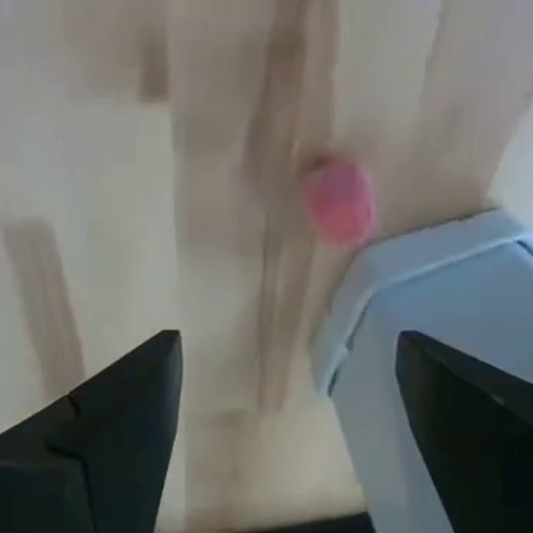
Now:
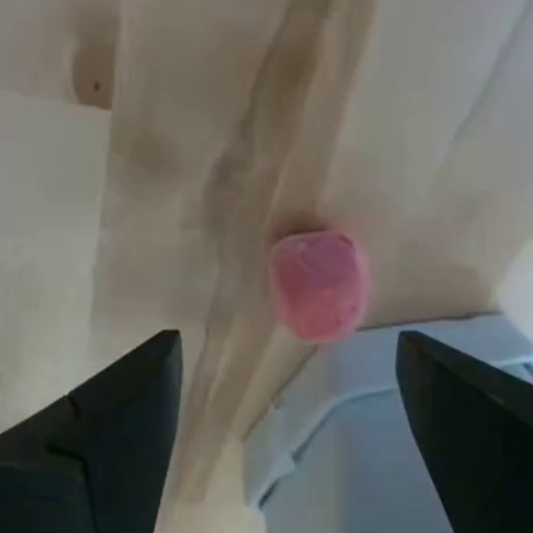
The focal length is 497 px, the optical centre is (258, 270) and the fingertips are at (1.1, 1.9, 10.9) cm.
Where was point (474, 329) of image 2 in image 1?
[476, 224]
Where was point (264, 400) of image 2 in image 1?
[320, 310]
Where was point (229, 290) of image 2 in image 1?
[275, 221]
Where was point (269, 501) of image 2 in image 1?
[335, 387]
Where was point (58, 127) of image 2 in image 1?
[134, 119]
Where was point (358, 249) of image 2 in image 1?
[363, 171]
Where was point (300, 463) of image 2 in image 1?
[352, 350]
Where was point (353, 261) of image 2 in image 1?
[362, 179]
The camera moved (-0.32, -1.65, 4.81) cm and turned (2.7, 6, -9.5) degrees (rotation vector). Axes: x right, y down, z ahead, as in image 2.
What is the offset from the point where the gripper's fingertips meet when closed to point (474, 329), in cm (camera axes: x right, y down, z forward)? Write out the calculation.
Match in image 1: (476, 224)
Lens distortion: small
Corrected for the turn = (476, 224) rotated by (-2.7, -6, 9.5) degrees = (419, 280)
Shift in x = 419 - 474 = -55 px
Pixels from centre = 419 - 258 = 161 px
Depth = (focal length · move right - pixels from centre · move ahead) / shift = (497 · (-0.32) - 161 · 4.81) / (-55) = (-159.04 - 774.41) / (-55) = -933.45 / (-55) = 17.0 cm
Right of the camera = (x - centre x) · depth / focal length = (474 - 258) · 17.0 / 497 = 7.4 cm
Down from the camera = (y - centre y) · depth / focal length = (329 - 270) · 17.0 / 497 = 2.0 cm
Offset = (right, down, depth) - fingertips = (7.4, 2.0, 17.0) - (1.1, 1.9, 10.9) = (6.3, 0.1, 6.1) cm
Between the fingers? no
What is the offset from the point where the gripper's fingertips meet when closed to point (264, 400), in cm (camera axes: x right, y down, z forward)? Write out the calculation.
Match in image 1: (320, 310)
Lens distortion: small
Corrected for the turn = (320, 310) rotated by (-2.7, -6, 9.5) degrees = (259, 339)
Shift in y = 339 - 400 = -61 px
Pixels from centre = 339 - 270 = 69 px
Depth = (focal length · move down - pixels from centre · move ahead) / shift = (497 · (-1.65) - 69 · 4.81) / (-61) = (-820.05 - 331.89) / (-61) = -1151.94 / (-61) = 18.9 cm
Right of the camera = (x - centre x) · depth / focal length = (264 - 258) · 18.9 / 497 = 0.2 cm
Down from the camera = (y - centre y) · depth / focal length = (400 - 270) · 18.9 / 497 = 4.9 cm
Offset = (right, down, depth) - fingertips = (0.2, 4.9, 18.9) - (1.1, 1.9, 10.9) = (-0.9, 3.0, 8.0) cm
Between the fingers? no
